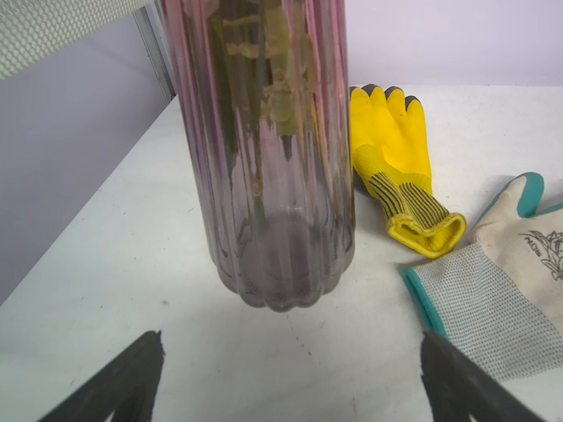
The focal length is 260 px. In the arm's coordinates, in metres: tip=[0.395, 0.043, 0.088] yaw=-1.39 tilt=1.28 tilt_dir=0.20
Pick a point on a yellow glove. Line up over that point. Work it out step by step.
Yellow glove: pixel (389, 123)
Spot straight below the gripper: (301, 396)
Offset right in the picture ≈ 0.097 m
Offset up in the picture ≈ 0.214 m
Picture right, in the arm's axes = (cos(yaw), sin(yaw)) = (cos(-1.39), sin(-1.39)) = (0.180, -0.984)
Picture up, in the arm's axes = (-sin(yaw), cos(yaw)) = (0.984, 0.180)
Move = offset right · picture right + offset up · picture up = 0.097 · (0.180, -0.984) + 0.214 · (0.984, 0.180) = (0.228, -0.057) m
New position = tip + move = (0.395, 0.043) + (0.228, -0.057) = (0.623, -0.014) m
Distance to move = √(0.228² + (-0.057)²) = 0.235 m
Lined up already (within 0.02 m)? 0.235 ≥ 0.02, so no
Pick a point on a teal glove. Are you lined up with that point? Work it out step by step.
Teal glove: pixel (551, 294)
Spot straight below the gripper: (301, 396)
Offset right in the picture ≈ 0.156 m
Offset up in the picture ≈ 0.045 m
Picture right, in the arm's axes = (cos(yaw), sin(yaw)) = (cos(-1.39), sin(-1.39)) = (0.180, -0.984)
Picture up, in the arm's axes = (-sin(yaw), cos(yaw)) = (0.984, 0.180)
Move = offset right · picture right + offset up · picture up = 0.156 · (0.180, -0.984) + 0.045 · (0.984, 0.180) = (0.072, -0.145) m
New position = tip + move = (0.395, 0.043) + (0.072, -0.145) = (0.467, -0.102) m
Distance to move = √(0.072² + (-0.145)²) = 0.162 m
Lined up (within 0.02 m)? 0.162 ≥ 0.02, so no
